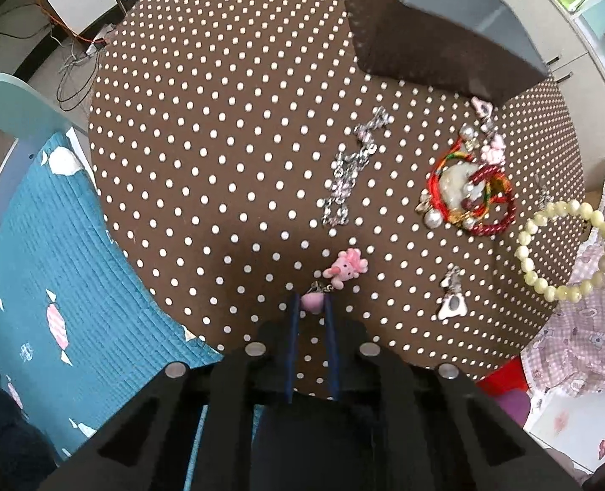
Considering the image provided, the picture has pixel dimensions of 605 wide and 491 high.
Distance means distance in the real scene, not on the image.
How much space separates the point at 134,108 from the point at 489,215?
0.257m

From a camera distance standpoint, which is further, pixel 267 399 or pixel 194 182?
pixel 194 182

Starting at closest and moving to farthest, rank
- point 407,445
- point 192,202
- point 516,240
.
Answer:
point 407,445, point 192,202, point 516,240

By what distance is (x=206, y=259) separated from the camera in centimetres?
13.0

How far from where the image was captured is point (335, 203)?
5.45 inches

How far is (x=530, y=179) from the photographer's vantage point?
166 millimetres

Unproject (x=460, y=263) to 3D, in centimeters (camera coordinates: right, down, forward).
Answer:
(10.5, 1.3, 15.0)

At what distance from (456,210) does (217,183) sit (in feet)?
0.467

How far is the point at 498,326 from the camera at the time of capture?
15.8cm

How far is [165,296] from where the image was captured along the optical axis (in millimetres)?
127

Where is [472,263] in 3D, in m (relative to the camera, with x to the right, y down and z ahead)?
(0.118, 0.014, 0.152)

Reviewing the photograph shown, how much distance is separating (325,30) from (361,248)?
15.9 centimetres

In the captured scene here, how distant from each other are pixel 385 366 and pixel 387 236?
88mm

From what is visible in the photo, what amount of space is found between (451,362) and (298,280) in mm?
129

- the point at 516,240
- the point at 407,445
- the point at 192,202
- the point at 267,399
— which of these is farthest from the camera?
the point at 516,240

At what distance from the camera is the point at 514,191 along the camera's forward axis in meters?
0.161

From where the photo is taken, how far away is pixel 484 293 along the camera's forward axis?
0.506 feet

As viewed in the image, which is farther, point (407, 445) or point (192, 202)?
point (192, 202)

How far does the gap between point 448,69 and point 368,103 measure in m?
0.065

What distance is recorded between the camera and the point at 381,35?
0.102 metres

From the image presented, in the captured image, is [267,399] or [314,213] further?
[314,213]

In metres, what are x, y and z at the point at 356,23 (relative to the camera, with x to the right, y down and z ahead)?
(0.035, -0.152, 0.126)

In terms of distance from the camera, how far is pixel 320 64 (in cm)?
14.0
